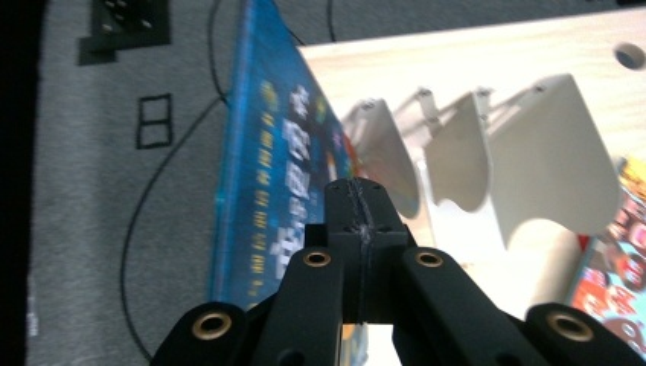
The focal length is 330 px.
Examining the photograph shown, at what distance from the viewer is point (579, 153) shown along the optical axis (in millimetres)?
282

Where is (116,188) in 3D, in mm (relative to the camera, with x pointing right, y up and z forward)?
(-659, -16, 1049)

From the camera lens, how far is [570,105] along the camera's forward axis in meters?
0.284

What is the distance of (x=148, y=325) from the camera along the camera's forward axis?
93.9 centimetres

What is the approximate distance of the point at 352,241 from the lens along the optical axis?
79 mm

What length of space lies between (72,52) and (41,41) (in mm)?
123

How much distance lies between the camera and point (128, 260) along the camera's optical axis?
98.7 cm

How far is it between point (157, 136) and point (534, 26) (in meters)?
1.067

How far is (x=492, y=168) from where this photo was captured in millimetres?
409

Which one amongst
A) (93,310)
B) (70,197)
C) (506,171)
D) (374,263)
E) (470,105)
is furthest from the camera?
(70,197)

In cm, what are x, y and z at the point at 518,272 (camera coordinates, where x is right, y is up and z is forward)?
(23.6, -10.7, 39.6)

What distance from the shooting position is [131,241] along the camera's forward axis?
3.290 ft

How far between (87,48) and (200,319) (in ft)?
4.937

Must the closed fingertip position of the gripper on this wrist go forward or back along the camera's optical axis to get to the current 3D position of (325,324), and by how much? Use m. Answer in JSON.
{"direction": "back", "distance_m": 0.060}

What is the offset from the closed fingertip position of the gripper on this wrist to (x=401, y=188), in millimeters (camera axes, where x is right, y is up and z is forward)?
(63, 3, 194)

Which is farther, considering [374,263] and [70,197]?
[70,197]

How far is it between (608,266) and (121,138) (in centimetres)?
125.9

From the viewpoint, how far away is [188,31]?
4.037ft

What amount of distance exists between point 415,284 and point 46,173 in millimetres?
1346

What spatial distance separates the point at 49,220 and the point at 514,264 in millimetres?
1240

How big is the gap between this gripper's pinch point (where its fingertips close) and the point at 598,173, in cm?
26.5

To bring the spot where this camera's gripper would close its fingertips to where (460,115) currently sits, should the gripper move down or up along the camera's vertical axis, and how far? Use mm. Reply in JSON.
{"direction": "up", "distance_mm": 73}

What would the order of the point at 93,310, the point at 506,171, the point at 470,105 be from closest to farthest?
the point at 470,105, the point at 506,171, the point at 93,310

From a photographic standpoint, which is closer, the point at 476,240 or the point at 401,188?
the point at 401,188

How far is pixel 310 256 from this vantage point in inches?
2.86

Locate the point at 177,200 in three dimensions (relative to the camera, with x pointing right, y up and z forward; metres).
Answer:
(-0.461, -0.055, 1.044)

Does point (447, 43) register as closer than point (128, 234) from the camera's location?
Yes
